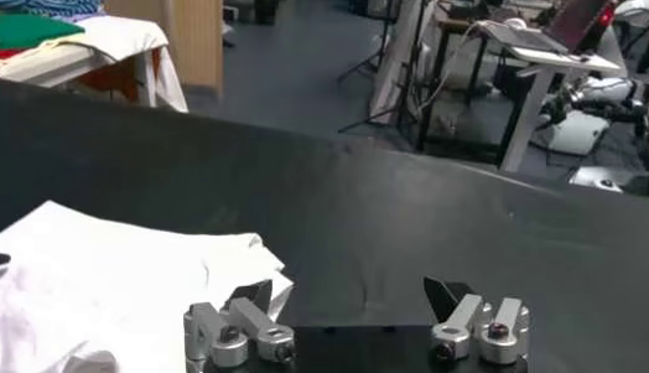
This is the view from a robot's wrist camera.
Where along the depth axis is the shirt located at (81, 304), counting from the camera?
Maybe 13.1 in.
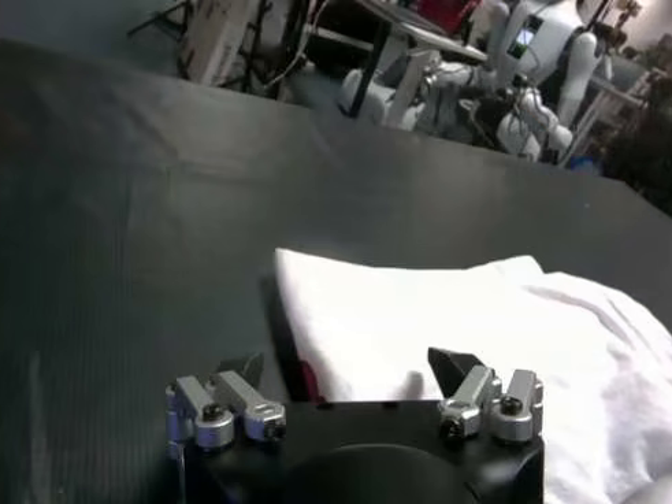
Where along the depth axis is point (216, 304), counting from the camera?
Maybe 10.5 in.
